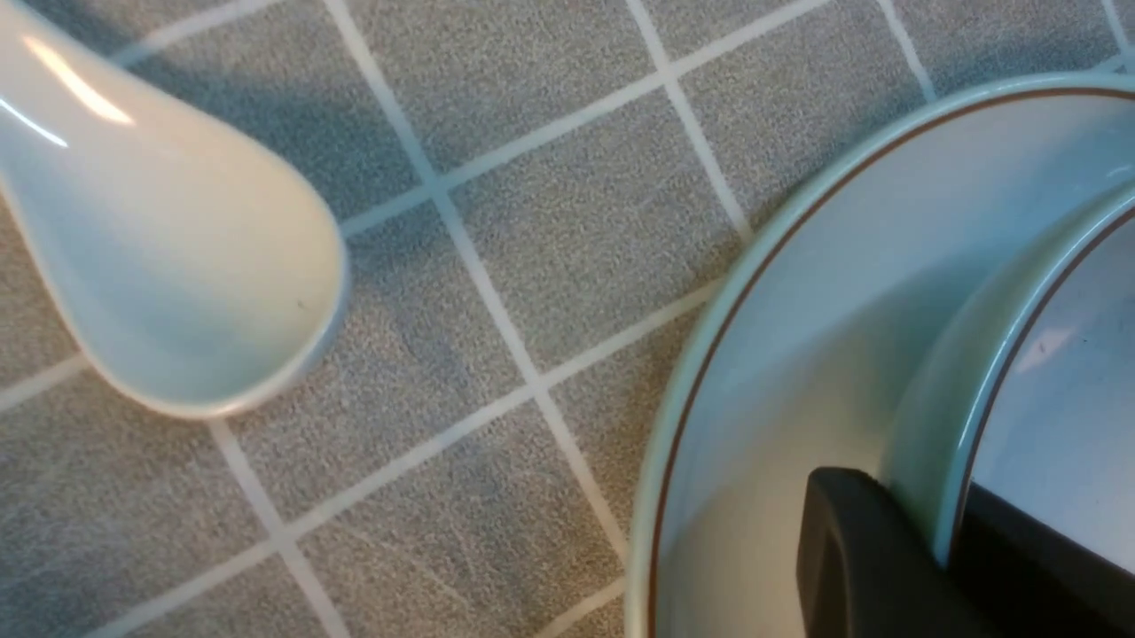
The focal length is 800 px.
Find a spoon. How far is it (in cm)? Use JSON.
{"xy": [179, 229], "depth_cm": 11.0}
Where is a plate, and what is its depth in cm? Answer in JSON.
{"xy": [857, 273], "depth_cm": 14.2}
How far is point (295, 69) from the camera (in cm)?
12.6
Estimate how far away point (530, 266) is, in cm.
13.6
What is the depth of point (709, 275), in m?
0.144
